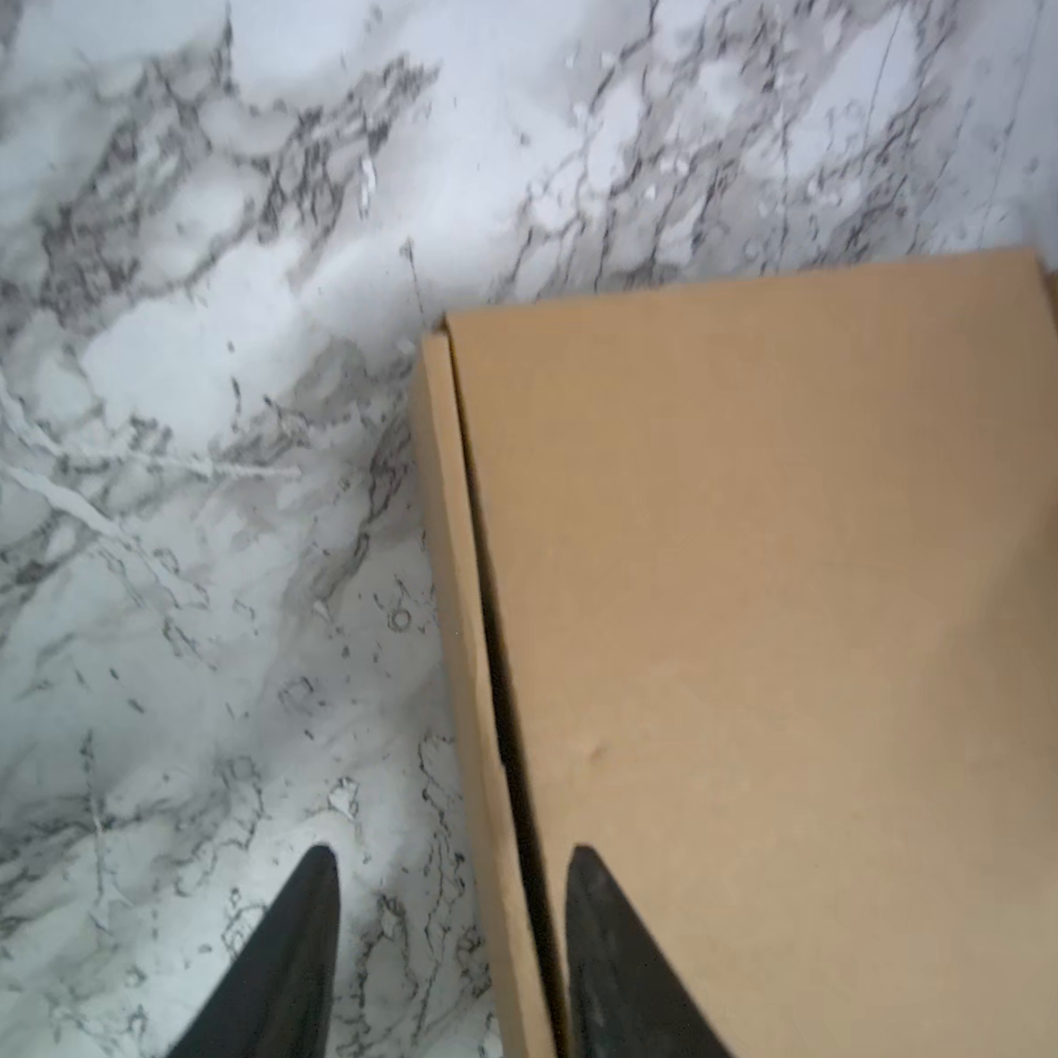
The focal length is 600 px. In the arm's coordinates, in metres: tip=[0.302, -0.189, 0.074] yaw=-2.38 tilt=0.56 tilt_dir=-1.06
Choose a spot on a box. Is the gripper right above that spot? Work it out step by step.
Box: at (798, 594)
Spot straight below the gripper: (401, 763)
Error right in the picture ≈ 0.075 m
Error up in the picture ≈ 0.042 m
Picture right, in the arm's axes = (cos(yaw), sin(yaw)) = (cos(-2.38), sin(-2.38)) = (-0.724, -0.690)
Picture up, in the arm's axes = (-sin(yaw), cos(yaw)) = (0.690, -0.724)
Move = error right × picture right + error up × picture up = 0.075 × (-0.724, -0.690) + 0.042 × (0.690, -0.724) = (-0.025, -0.082) m
New position = tip + move = (0.302, -0.189) + (-0.025, -0.082) = (0.277, -0.271) m
Length of the move = √((-0.025)² + (-0.082)²) = 0.086 m
Lined up (within 0.02 m)? 0.086 ≥ 0.02, so no
